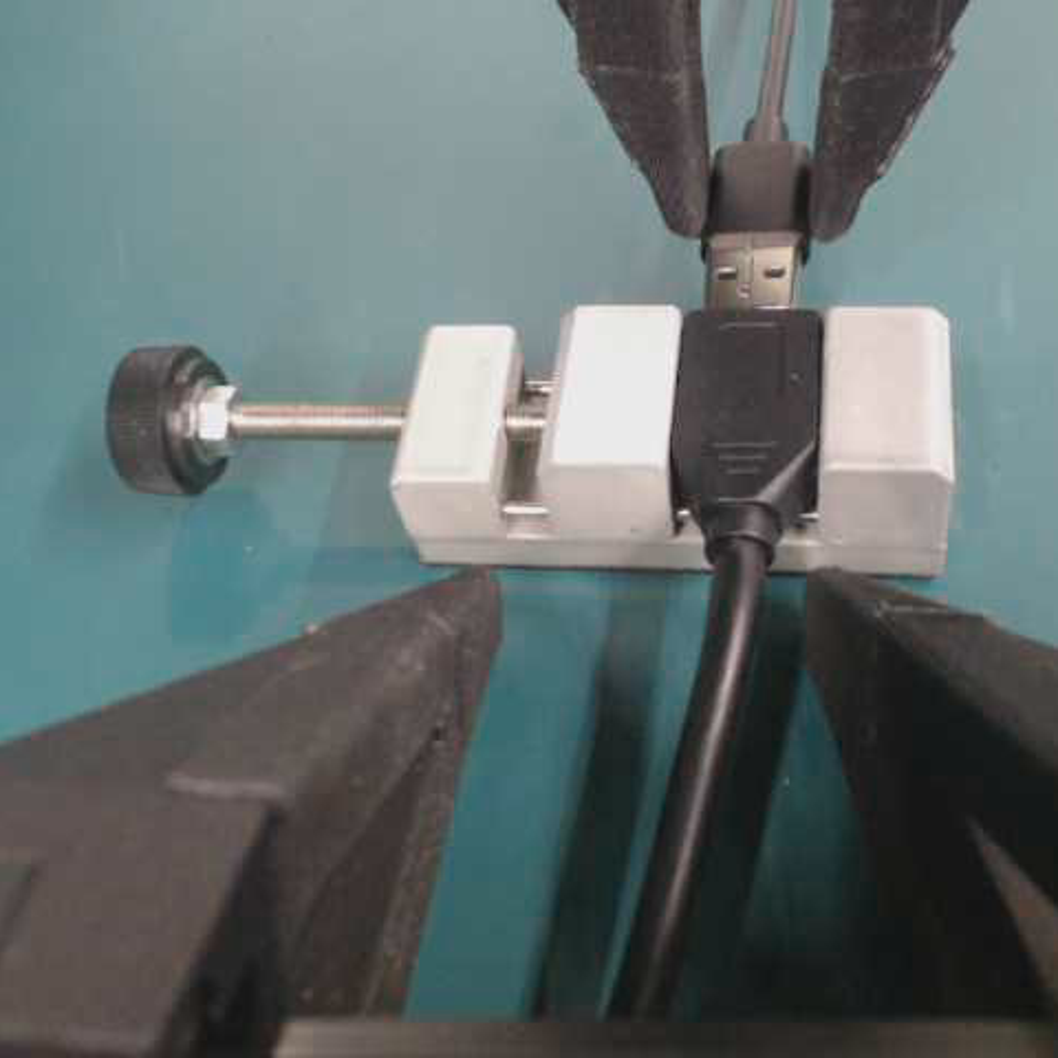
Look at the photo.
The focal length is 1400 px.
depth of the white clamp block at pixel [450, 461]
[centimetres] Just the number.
16.1
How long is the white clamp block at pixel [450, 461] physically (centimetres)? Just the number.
2.7
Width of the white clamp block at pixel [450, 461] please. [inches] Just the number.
0.5
